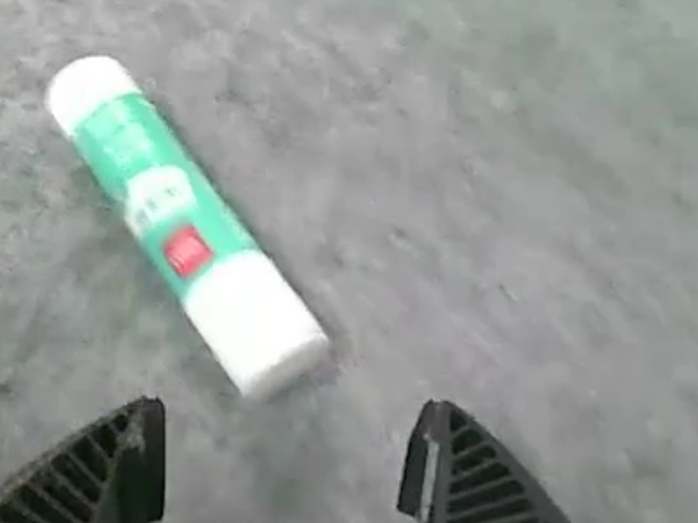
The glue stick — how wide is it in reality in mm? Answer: 20
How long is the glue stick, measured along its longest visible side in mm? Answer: 86
